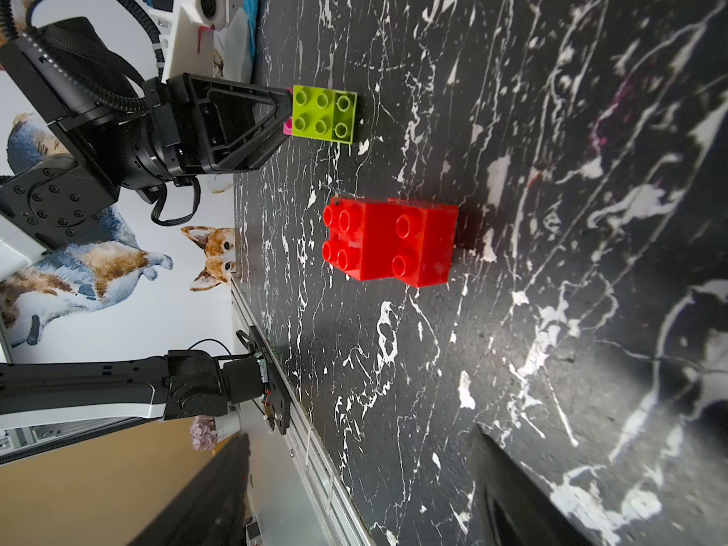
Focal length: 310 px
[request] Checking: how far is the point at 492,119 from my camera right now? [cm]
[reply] about 13.8 cm
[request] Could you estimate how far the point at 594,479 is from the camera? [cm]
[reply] about 11.3 cm
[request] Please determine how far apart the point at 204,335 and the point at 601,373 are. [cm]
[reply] about 80.1 cm
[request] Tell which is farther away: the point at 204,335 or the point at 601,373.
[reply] the point at 204,335
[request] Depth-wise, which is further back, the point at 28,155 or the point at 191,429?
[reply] the point at 191,429
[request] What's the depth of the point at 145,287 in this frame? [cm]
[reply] about 64.4 cm
